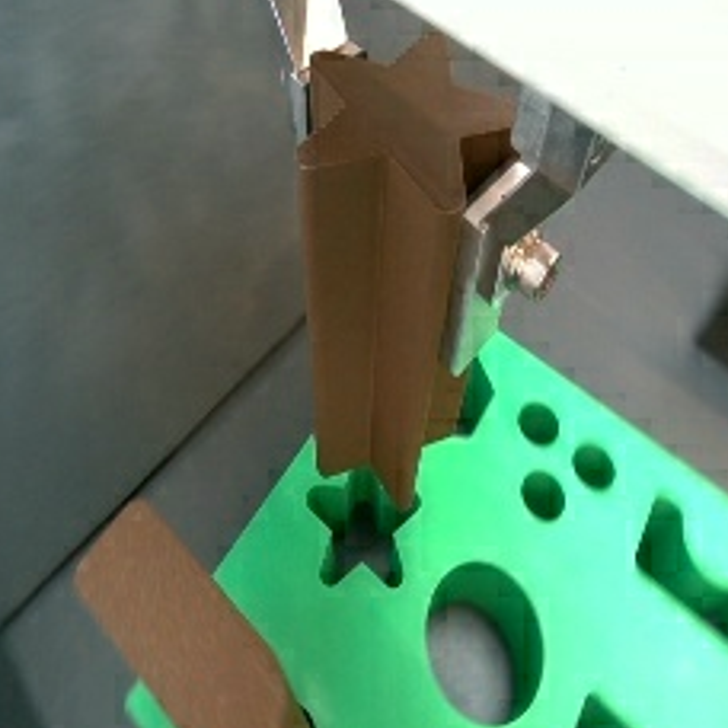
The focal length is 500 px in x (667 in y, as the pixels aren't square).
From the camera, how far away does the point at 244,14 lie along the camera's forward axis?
323 millimetres

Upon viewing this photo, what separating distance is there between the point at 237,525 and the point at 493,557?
0.148 m

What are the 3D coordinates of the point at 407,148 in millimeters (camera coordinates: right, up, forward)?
(10, 37, 116)

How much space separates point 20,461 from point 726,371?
0.447 m

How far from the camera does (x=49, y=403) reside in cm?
27.2

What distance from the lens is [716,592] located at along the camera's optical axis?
0.780 feet

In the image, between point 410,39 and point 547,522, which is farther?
point 410,39

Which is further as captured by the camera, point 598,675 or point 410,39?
point 410,39

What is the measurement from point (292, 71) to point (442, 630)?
217 mm

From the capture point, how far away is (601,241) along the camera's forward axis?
15.86 inches

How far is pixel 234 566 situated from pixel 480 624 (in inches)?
5.14

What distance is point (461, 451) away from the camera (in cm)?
26.1

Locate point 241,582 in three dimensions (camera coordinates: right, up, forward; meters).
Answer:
(-0.057, -0.076, 0.231)

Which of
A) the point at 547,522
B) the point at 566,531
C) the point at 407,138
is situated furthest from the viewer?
the point at 547,522

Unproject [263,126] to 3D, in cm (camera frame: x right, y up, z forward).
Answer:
(-6.7, 11.9, 33.4)

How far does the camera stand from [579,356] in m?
0.352

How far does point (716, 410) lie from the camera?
1.095 feet

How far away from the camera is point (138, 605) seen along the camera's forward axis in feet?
0.421

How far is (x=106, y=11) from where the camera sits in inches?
11.01

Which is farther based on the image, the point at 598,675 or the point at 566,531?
the point at 566,531

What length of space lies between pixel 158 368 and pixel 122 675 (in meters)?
0.129

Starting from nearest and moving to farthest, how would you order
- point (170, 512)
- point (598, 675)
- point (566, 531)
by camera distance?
point (598, 675), point (566, 531), point (170, 512)

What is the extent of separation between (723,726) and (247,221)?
31.7 centimetres
